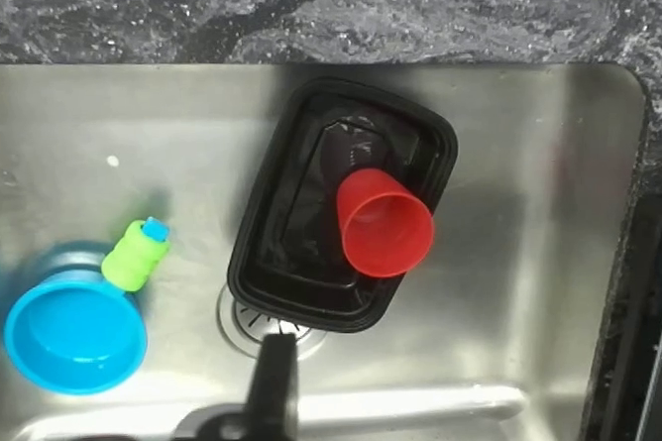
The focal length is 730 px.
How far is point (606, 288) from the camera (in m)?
0.616
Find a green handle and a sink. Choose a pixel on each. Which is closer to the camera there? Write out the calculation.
Green handle: pixel (135, 257), depth ≈ 62.7 cm
Sink: pixel (504, 327), depth ≈ 75.9 cm
Comparison: 62.7 < 75.9
Answer: green handle
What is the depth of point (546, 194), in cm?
68.9
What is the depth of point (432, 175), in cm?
62.7
